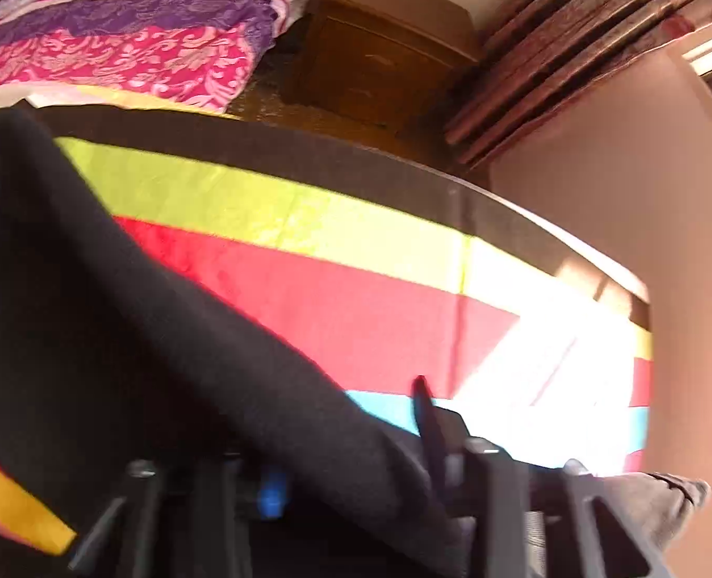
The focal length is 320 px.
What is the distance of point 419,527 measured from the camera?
0.266 feet

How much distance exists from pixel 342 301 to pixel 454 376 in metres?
0.08

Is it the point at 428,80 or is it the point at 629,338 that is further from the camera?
the point at 428,80

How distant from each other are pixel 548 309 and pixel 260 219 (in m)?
0.23

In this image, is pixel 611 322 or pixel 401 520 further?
pixel 611 322

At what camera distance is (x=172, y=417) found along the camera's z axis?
0.389ft

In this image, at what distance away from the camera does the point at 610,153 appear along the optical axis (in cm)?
54.2

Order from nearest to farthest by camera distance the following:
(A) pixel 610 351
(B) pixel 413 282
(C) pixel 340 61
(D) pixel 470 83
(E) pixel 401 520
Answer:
(E) pixel 401 520 < (B) pixel 413 282 < (A) pixel 610 351 < (C) pixel 340 61 < (D) pixel 470 83

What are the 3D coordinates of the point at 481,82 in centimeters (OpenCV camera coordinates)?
(39.8, -67.4, 83.0)

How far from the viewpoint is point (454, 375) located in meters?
0.18

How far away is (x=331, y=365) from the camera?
0.16 metres

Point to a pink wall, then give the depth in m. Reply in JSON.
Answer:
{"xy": [622, 198], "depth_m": 0.520}

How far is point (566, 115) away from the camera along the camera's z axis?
665mm

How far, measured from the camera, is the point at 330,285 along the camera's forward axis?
0.551 ft

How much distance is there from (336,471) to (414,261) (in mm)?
134

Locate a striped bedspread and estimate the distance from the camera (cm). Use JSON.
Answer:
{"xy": [335, 302], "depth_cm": 16.7}

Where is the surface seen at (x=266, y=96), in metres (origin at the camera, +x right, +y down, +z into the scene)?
(-0.284, -0.618, 0.872)

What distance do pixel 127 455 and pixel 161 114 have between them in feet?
0.64

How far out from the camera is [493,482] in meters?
0.06
